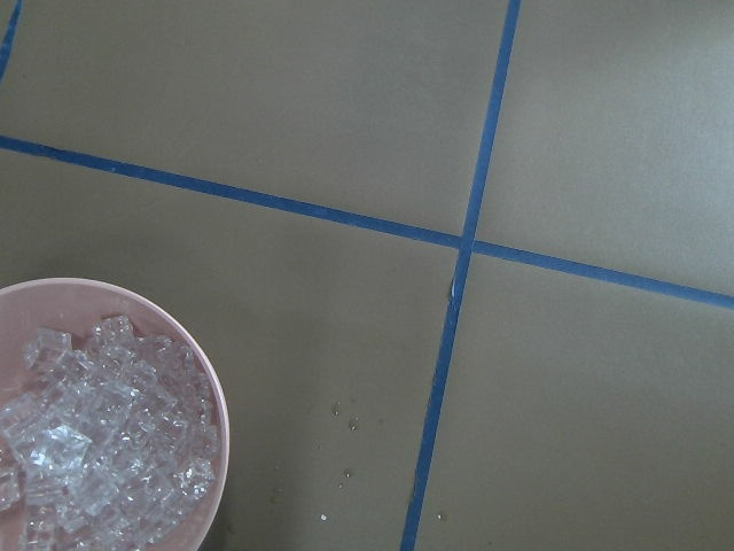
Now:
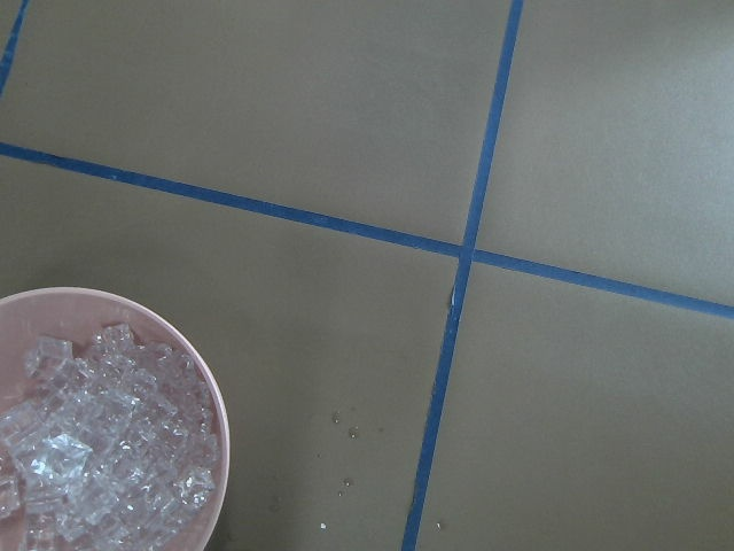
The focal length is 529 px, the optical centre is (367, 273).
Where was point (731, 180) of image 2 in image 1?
[731, 170]
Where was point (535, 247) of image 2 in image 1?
[535, 238]
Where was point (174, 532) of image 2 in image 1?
[175, 523]
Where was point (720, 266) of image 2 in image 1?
[721, 257]
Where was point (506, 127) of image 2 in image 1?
[505, 118]
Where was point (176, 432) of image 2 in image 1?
[175, 423]
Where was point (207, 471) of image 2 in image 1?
[207, 462]
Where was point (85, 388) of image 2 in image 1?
[84, 380]
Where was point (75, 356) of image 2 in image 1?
[74, 348]
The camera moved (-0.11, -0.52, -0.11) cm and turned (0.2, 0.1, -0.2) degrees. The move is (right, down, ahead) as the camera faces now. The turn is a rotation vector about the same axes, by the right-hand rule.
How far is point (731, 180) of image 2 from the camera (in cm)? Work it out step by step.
In image 1: (731, 170)
Lens distortion: small
With the camera's turn undone = (731, 170) rotated by (-0.2, -0.1, 0.2) degrees = (730, 173)
Shift in y = 173 - 180 = -7 px, too small to triangulate
Estimated depth ≈ 45.4 cm
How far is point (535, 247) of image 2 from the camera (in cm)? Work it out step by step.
In image 1: (535, 238)
Lens distortion: small
With the camera's turn undone = (535, 238) rotated by (-0.2, -0.1, 0.2) degrees = (534, 240)
Shift in y = 240 - 247 = -7 px, too small to triangulate
Estimated depth ≈ 43.7 cm
